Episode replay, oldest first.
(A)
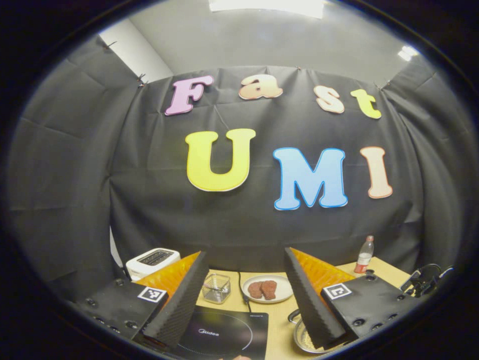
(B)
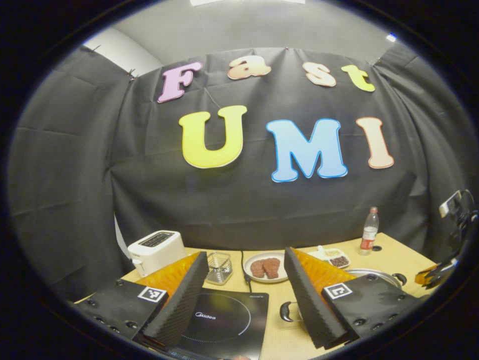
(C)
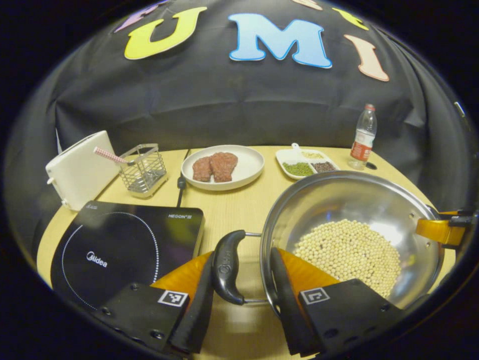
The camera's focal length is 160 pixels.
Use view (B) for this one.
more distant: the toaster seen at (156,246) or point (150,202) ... Point (150,202)
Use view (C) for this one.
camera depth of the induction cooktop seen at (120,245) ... 157 millimetres
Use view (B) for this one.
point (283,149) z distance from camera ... 701 millimetres
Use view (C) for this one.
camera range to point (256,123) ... 513 millimetres
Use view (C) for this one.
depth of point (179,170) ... 448 millimetres
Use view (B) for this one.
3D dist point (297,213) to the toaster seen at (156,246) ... 604 millimetres
